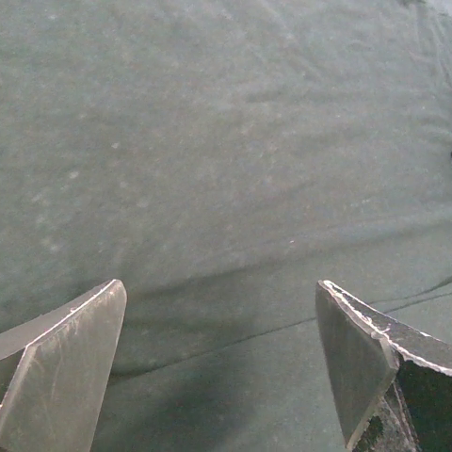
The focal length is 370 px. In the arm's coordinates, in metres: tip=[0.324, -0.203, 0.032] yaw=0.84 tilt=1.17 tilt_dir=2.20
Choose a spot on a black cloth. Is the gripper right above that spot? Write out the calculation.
Black cloth: pixel (220, 155)
Going straight down, the gripper lands at: (195, 295)
Gap right in the image ≈ 0.010 m
Gap up in the image ≈ 0.074 m
Image right, in the arm's axes = (cos(yaw), sin(yaw)) = (cos(0.84), sin(0.84)) = (0.667, 0.745)
Image up, in the arm's axes = (-sin(yaw), cos(yaw)) = (-0.745, 0.667)
Move = gap right · image right + gap up · image up = 0.010 · (0.667, 0.745) + 0.074 · (-0.745, 0.667) = (-0.048, 0.057) m
Goal = tip + move = (0.324, -0.203) + (-0.048, 0.057) = (0.276, -0.146) m
Length of the move = √((-0.048)² + 0.057²) = 0.075 m
Lined up (within 0.02 m)? 0.075 ≥ 0.02, so no
